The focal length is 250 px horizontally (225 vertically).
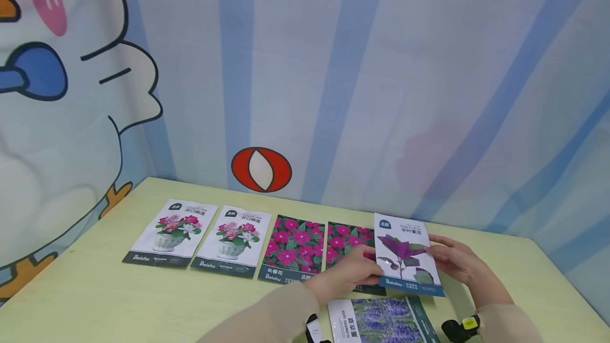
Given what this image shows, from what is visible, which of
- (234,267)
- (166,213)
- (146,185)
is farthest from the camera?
(146,185)

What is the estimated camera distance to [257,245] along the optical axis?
1.608ft

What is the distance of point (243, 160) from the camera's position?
1.851ft

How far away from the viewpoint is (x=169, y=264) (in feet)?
1.418

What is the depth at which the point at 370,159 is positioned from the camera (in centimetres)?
53.3

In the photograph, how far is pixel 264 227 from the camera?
0.532 meters

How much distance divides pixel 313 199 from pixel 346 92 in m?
0.296

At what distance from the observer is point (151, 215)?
1.687 ft

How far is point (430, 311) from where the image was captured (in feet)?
1.427

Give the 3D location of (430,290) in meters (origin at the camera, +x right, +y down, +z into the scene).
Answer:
(0.219, 0.231, 0.432)

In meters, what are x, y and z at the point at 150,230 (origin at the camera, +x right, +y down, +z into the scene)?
(-0.301, 0.127, 0.479)

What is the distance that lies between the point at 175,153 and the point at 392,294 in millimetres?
558

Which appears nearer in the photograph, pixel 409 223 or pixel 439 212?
pixel 409 223

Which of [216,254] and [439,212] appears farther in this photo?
[439,212]

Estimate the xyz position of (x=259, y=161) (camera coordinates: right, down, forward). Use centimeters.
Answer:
(-10.6, -2.6, 56.2)

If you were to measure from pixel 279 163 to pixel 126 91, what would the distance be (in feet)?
1.112

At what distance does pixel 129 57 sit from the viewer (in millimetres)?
454

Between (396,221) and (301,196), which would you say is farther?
(301,196)

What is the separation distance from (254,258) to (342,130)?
32.2 centimetres

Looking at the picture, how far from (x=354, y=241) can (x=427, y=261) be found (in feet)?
0.478

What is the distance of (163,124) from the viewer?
0.531 meters

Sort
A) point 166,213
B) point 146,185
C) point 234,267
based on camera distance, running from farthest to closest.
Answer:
point 146,185 > point 166,213 > point 234,267

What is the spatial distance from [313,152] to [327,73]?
180 millimetres
